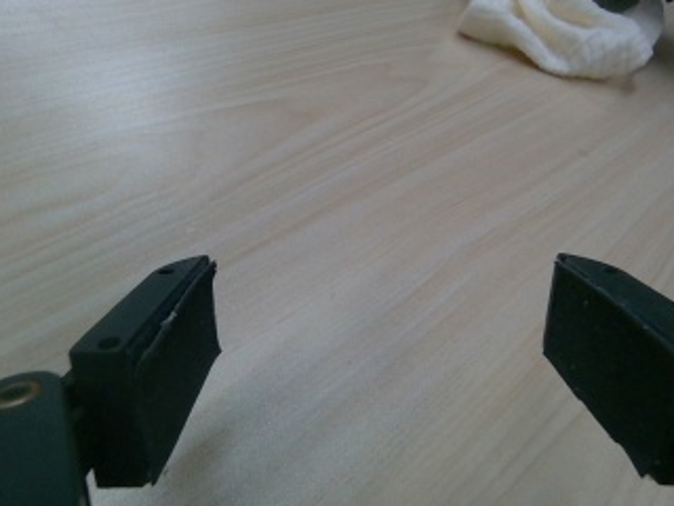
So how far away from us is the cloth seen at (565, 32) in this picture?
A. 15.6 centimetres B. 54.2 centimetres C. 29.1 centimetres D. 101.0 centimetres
C
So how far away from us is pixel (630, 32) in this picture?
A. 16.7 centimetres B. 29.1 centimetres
B
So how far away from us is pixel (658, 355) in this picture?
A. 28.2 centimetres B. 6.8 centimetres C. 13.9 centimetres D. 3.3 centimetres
B
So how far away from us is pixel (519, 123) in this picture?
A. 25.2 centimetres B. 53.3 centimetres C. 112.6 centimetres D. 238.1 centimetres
A
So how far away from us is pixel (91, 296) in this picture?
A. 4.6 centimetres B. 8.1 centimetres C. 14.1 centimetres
C
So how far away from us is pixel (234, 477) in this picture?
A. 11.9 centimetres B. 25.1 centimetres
A
